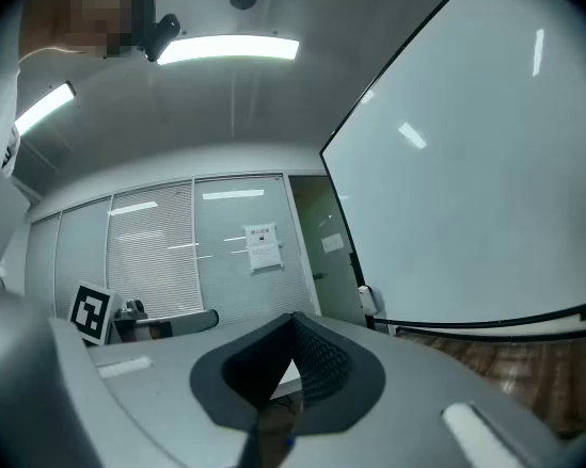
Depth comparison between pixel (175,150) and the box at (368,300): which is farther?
Pixel (175,150)

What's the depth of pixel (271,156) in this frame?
Around 2.05 m

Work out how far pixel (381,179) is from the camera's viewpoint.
Around 0.53 m

